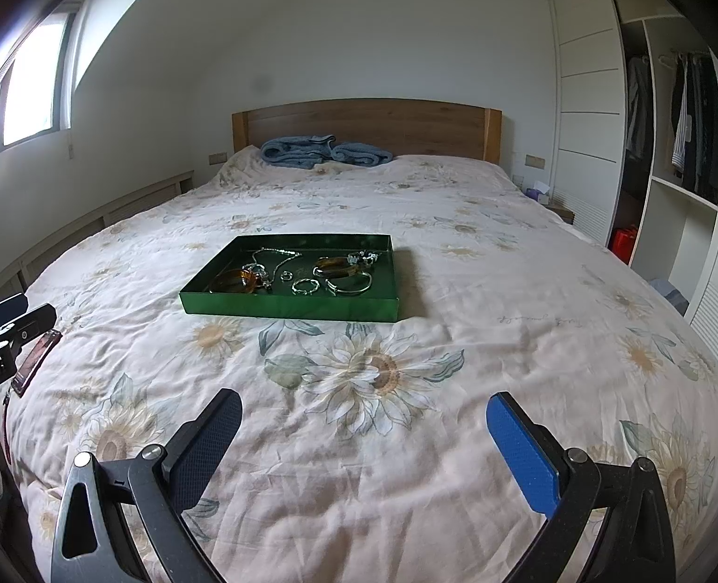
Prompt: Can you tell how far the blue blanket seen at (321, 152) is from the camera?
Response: Approximately 1.480 m.

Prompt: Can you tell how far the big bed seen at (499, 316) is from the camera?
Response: Approximately 0.341 m.

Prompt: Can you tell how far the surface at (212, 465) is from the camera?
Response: Approximately 0.074 m.

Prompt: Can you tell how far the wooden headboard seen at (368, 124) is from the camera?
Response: Approximately 1.661 m.

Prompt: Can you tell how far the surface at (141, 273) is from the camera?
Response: Approximately 0.487 m.

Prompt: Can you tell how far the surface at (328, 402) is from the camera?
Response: Approximately 0.242 m.

